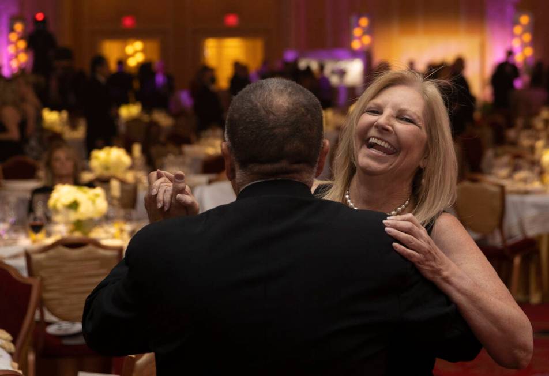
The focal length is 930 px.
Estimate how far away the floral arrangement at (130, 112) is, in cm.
1506.2
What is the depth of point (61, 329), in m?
4.512
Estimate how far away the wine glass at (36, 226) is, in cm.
517.6
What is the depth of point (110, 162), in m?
7.641
